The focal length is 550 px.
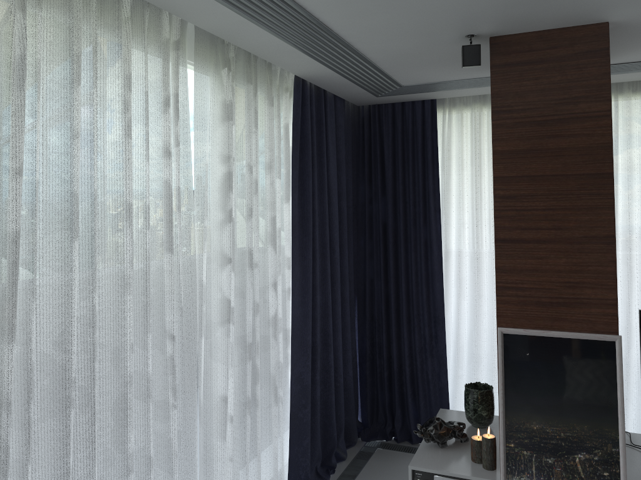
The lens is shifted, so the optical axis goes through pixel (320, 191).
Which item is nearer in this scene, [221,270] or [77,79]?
[77,79]

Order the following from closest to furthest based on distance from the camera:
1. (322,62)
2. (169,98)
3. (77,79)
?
(77,79) < (169,98) < (322,62)

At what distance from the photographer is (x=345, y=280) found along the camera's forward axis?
3.98m

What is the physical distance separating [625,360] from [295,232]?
92.8 inches

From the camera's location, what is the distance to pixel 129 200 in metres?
1.98

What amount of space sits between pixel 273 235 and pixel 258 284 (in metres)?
0.28

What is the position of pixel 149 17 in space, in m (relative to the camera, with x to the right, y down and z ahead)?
(-0.68, -0.69, 2.19)

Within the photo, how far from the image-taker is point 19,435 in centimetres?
161

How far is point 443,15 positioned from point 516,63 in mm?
482

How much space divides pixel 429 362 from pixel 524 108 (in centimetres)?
225

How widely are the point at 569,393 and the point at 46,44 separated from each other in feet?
8.07

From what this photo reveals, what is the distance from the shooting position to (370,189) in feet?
14.1

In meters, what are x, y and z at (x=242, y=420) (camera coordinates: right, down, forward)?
(-0.38, 1.13, 2.71)

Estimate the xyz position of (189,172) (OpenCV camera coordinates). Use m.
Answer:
(-0.56, -0.08, 2.37)

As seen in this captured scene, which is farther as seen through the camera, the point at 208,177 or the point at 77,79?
the point at 208,177

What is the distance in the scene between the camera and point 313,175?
3.55m

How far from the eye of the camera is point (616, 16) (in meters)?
2.33

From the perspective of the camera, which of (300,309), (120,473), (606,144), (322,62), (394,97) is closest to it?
(120,473)

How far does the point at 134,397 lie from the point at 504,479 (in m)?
1.65

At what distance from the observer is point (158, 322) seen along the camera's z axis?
2.18 meters

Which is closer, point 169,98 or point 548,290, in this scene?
point 169,98

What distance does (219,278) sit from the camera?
2543mm

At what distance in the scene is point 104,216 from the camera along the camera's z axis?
1.96 metres
